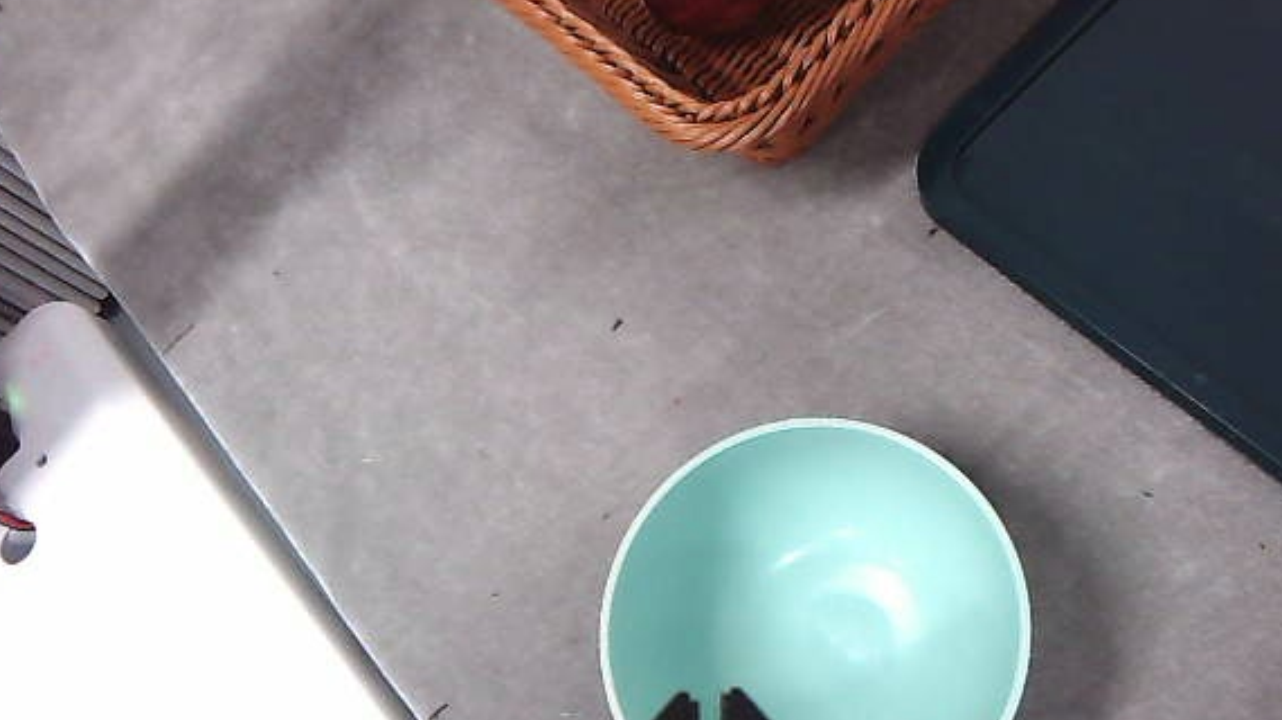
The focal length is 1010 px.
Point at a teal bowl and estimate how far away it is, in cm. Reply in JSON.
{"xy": [817, 565], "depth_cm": 33.9}
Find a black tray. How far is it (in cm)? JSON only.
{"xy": [1177, 165], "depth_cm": 34.1}
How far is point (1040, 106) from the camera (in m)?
0.363
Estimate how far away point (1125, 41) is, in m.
0.360
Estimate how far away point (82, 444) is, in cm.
45.0
